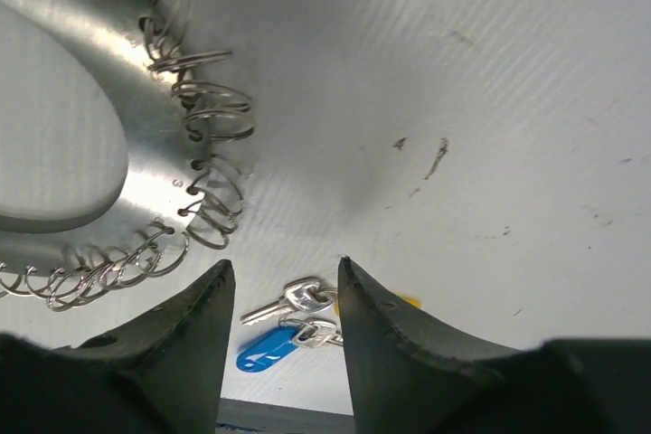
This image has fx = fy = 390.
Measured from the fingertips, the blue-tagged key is 87 millimetres away.
